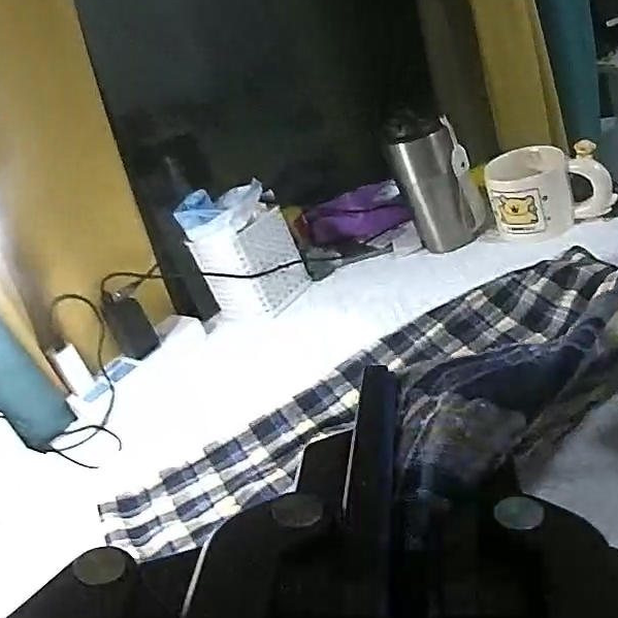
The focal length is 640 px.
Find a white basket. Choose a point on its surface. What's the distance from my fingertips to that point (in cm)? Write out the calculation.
Where the fingertips would meet: at (402, 398), depth ≈ 13.1 cm
White basket: at (264, 244), depth ≈ 70.9 cm
Forward = object depth - fingertip depth = 70.9 - 13.1 = 57.8 cm
Right of the fingertips ≈ -15.7 cm
Down from the fingertips ≈ -2.2 cm
Distance = √(forward² + right² + down²) = √(57.8² + (-15.7)² + (-2.2)²) = 59.9 cm
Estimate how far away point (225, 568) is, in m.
0.070
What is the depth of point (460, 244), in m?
0.736
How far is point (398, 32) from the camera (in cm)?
104.1
